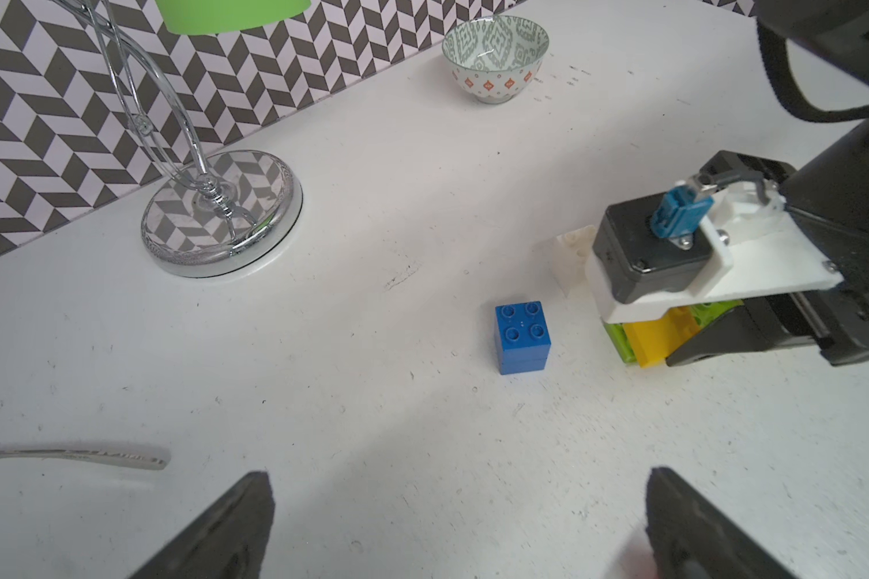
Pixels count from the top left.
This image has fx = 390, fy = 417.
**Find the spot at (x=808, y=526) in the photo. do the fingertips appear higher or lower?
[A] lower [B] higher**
[B] higher

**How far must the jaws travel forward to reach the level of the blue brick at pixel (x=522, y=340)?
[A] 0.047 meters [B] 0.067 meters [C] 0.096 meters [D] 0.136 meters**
[D] 0.136 meters

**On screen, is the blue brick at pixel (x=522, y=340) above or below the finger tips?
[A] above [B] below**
[A] above

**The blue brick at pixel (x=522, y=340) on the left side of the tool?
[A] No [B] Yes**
[A] No

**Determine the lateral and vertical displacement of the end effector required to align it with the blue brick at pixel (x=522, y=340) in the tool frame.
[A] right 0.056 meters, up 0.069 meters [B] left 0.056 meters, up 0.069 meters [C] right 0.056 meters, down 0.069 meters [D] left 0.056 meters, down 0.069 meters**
[C] right 0.056 meters, down 0.069 meters

